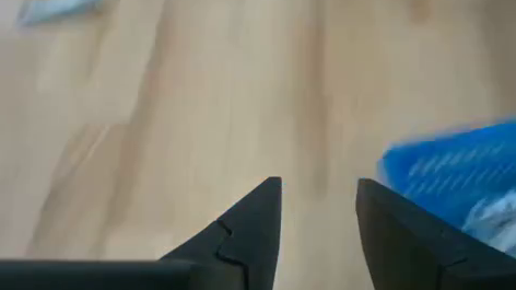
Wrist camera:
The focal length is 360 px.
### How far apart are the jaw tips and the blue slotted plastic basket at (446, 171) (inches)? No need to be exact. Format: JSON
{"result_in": 4}

